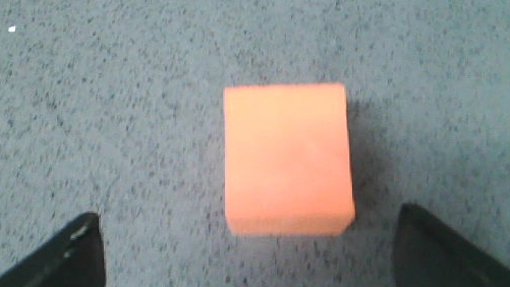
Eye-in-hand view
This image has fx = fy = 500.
If the jaws kept going straight ahead, would they pass within 1.2 cm of the pebbled orange cube?
(a) Yes (b) No
(b) No
Would moving the gripper 27 cm in its pointing direction leave it still before the pebbled orange cube?
(a) Yes (b) No
(b) No
